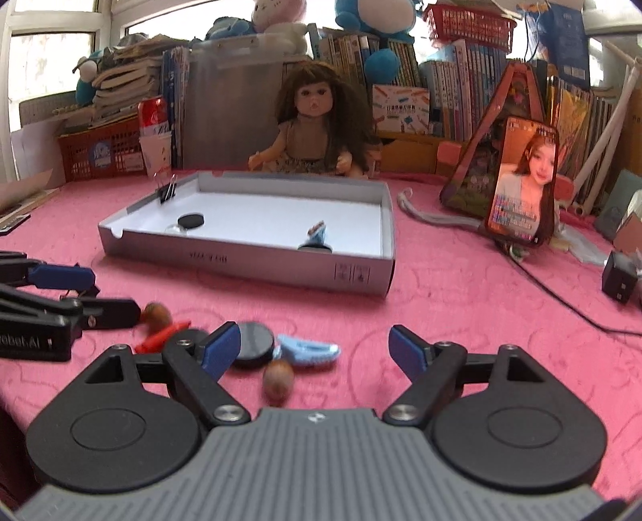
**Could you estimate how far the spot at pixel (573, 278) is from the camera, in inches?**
I'd estimate 10.2 in.

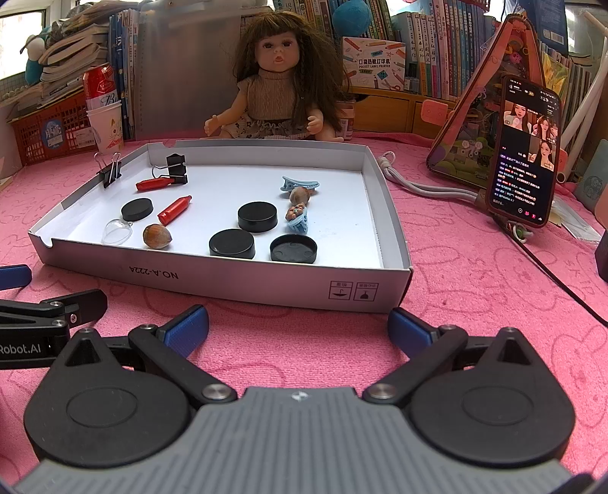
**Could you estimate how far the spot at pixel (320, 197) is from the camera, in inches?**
I'd estimate 11.1 in.

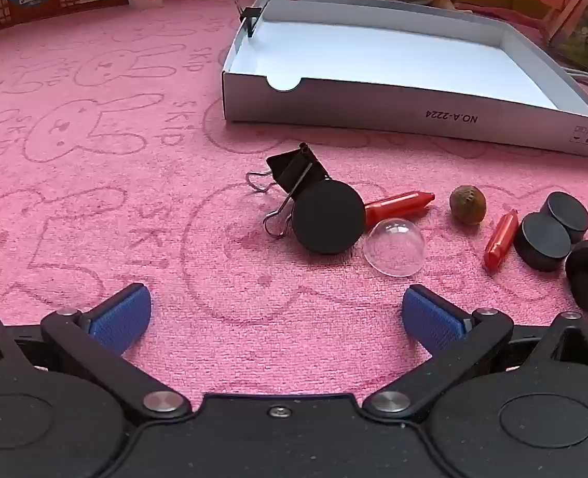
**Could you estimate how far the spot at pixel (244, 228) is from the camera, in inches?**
I'd estimate 7.4 in.

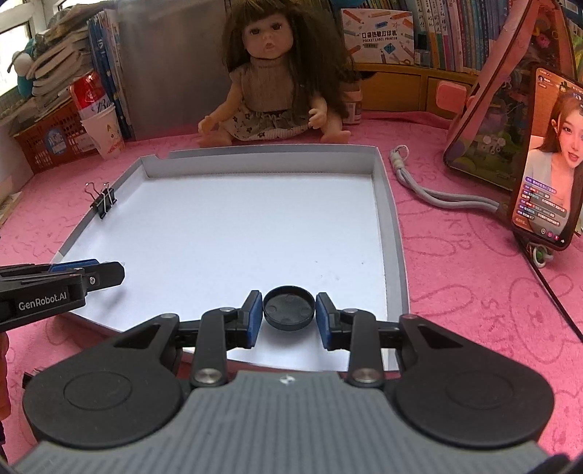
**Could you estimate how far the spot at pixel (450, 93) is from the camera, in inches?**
I'd estimate 10.2 in.

